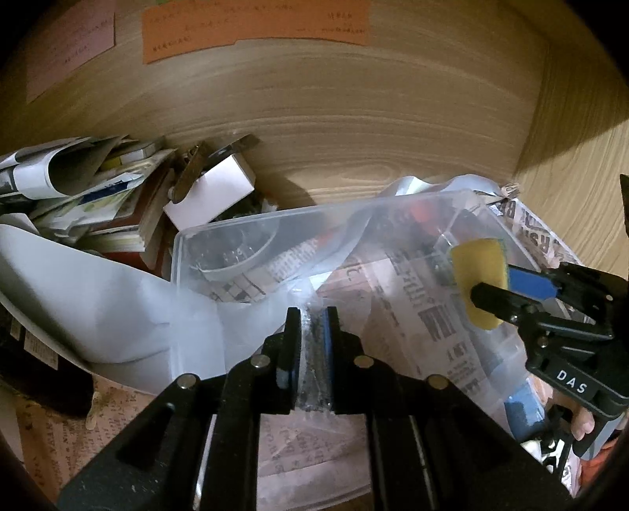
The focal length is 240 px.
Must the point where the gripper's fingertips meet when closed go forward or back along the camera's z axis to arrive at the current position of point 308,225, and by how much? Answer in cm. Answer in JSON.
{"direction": "forward", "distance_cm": 4.9}

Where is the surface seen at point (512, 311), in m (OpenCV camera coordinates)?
(0.122, 0.035, 0.108)

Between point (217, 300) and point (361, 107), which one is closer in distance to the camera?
point (217, 300)

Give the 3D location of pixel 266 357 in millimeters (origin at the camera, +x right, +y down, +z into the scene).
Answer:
(-17, 36, 78)

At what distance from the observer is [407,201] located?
0.182 metres

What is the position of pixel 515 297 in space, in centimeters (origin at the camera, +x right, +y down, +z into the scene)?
(12.5, 2.7, 10.9)

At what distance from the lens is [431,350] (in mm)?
170

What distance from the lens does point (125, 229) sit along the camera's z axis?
13.0 cm

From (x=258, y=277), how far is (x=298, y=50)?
0.681ft

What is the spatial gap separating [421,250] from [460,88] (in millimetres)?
207

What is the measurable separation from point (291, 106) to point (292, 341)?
0.206 metres

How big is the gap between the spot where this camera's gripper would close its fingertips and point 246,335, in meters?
0.072

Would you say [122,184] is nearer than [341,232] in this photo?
Yes

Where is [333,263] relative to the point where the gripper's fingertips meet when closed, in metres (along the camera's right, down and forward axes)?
(0.018, -0.026, 0.091)

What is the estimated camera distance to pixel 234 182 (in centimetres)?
16.9

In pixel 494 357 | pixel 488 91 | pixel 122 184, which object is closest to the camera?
pixel 122 184

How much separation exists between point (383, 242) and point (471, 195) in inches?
4.05

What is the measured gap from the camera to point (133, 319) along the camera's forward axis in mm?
136

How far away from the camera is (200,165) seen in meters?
0.158

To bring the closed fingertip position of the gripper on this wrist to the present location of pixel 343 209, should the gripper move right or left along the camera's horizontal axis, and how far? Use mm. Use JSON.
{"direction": "right", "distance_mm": 21}

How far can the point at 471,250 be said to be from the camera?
142 millimetres

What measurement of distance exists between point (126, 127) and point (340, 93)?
0.217 metres

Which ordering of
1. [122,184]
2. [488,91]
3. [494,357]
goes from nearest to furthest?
1. [122,184]
2. [494,357]
3. [488,91]

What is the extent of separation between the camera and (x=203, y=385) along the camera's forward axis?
67 millimetres

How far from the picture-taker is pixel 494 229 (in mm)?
173

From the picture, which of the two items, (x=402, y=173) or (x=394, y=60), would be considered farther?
(x=402, y=173)

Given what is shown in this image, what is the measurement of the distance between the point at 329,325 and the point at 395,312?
116mm
